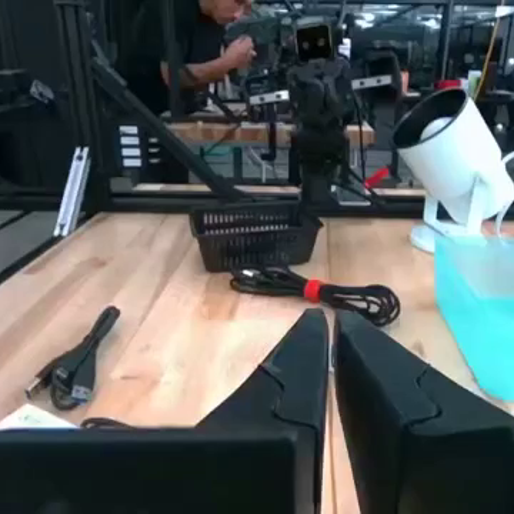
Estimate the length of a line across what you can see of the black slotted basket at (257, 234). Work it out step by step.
True size ~ 14.7 cm
Edge pixels: (199, 241), (318, 228)
Size in the image = sqrt((318 - 199)**2 + (241 - 228)**2) = 120 px
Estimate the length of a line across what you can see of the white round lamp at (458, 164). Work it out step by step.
True size ~ 17.8 cm
Edge pixels: (411, 236), (486, 123)
Size in the image = sqrt((486 - 411)**2 + (236 - 123)**2) = 136 px
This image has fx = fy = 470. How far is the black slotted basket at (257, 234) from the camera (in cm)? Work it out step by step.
Distance from the camera = focal length * true size / size in the image = 470 * 14.7 / 120 = 57.6 cm
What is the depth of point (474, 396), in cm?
6.7
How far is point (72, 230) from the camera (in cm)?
68.2
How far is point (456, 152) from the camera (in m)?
0.553
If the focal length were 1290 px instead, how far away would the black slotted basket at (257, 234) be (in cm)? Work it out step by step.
Distance from the camera = focal length * true size / size in the image = 1290 * 14.7 / 120 = 158.0 cm
